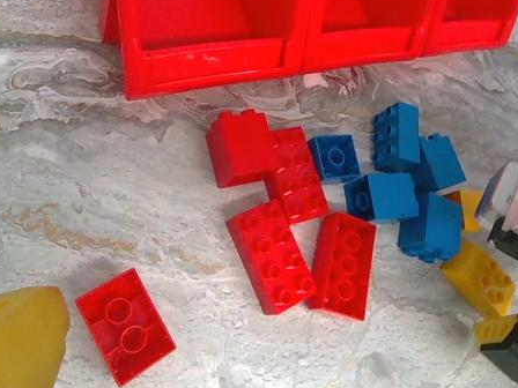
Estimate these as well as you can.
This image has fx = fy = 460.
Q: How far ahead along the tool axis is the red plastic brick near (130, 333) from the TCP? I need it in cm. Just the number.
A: 9.4
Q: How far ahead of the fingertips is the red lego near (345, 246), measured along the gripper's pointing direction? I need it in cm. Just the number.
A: 17.0
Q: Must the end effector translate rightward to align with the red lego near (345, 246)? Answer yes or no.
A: Yes.
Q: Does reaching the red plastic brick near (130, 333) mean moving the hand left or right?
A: left
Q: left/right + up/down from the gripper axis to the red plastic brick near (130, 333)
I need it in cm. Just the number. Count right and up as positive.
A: -8.1, -11.5
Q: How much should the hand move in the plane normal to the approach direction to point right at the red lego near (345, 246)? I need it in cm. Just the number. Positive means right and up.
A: 3.6, -11.9
